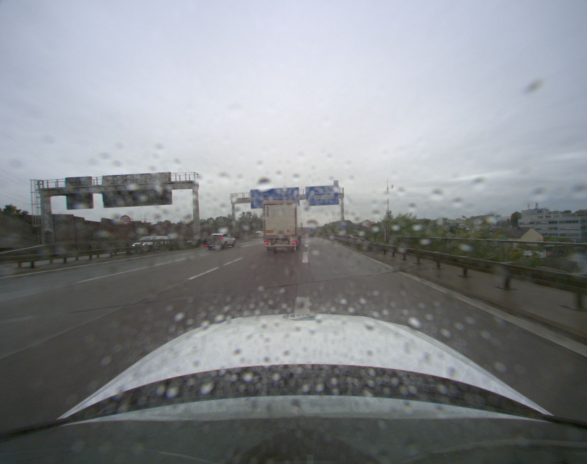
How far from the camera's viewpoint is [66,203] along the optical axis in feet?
93.6

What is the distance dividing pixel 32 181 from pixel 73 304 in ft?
118

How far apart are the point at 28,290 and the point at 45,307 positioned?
2.54m

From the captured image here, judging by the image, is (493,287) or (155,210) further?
(155,210)

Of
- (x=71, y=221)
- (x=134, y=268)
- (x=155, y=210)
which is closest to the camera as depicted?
(x=134, y=268)

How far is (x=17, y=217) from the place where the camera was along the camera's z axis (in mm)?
25852

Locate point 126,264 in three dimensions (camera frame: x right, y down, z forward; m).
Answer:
(-8.82, 1.74, 11.36)

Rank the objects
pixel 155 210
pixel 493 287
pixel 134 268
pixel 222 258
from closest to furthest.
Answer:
pixel 493 287, pixel 134 268, pixel 222 258, pixel 155 210

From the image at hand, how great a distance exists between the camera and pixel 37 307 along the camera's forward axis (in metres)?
4.68

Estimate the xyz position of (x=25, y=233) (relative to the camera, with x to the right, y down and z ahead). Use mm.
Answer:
(-32730, 301, 26393)

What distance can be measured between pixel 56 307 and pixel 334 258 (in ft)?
34.6

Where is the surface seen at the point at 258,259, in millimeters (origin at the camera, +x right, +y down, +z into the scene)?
(-2216, 1635, 12549)

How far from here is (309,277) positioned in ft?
24.0

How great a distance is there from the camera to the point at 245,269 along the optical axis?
9.17 metres

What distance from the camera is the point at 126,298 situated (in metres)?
5.24

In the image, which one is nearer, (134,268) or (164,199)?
(134,268)

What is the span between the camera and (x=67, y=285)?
267 inches

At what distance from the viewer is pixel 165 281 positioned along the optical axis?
7.01 metres

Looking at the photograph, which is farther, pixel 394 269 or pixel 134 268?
pixel 134 268

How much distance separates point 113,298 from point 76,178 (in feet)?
108

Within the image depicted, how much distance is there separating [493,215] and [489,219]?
0.85ft

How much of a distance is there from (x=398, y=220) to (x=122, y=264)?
20.2m

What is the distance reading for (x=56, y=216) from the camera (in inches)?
1170
